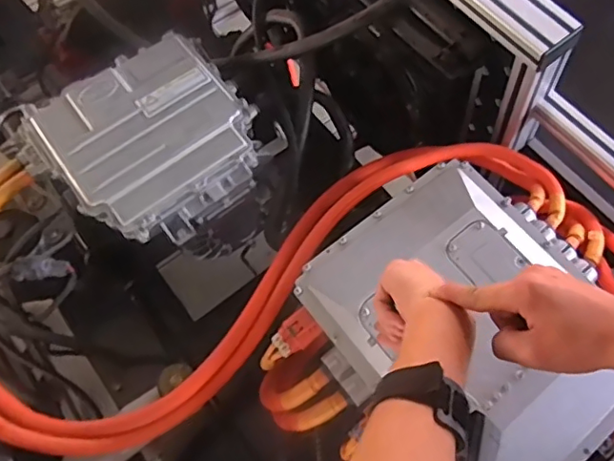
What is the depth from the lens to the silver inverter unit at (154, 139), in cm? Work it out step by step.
Edges: (78, 208), (234, 87)
Actual span parallel to the image plane ≈ 30.5 cm
Apparent span = √((234 − 78)² + (208 − 87)²) = 197 px
Focal length ≈ 560 px
Distance = focal length × actual span ÷ apparent span = 560 × 30.5 ÷ 197 = 86.7 cm
